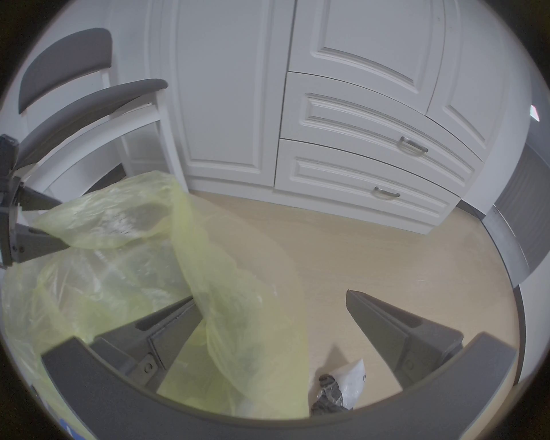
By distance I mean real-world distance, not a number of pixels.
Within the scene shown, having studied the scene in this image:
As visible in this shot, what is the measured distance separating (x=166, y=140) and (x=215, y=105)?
18.1cm

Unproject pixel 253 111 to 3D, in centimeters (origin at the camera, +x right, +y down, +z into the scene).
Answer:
(-6.0, -30.2, 35.6)

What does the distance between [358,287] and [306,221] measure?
11.28 inches

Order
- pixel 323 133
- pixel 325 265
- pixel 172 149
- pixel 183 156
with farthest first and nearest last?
pixel 183 156 > pixel 325 265 > pixel 323 133 > pixel 172 149

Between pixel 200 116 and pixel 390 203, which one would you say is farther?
pixel 390 203

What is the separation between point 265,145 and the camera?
42.4cm

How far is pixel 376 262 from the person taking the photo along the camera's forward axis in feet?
1.45

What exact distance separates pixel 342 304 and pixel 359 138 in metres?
0.46

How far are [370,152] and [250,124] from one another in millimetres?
361

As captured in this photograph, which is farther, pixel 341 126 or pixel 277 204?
pixel 277 204

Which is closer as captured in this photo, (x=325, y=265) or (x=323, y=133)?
(x=323, y=133)

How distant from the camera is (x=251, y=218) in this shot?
1.751 ft

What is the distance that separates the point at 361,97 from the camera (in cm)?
27.2

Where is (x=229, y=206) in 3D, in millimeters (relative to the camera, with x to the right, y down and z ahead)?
(-179, -54, 570)

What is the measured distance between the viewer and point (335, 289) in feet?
1.23

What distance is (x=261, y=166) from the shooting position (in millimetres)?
479

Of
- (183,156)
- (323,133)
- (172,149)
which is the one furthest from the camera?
(183,156)

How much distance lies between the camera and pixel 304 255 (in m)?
0.45

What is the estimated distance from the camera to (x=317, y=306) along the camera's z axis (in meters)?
0.34

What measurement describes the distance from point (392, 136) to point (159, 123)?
1.973ft

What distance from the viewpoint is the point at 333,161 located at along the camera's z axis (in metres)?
0.42

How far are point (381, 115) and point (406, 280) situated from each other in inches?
20.86

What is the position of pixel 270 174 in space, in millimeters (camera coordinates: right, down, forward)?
(-14, -156, 493)
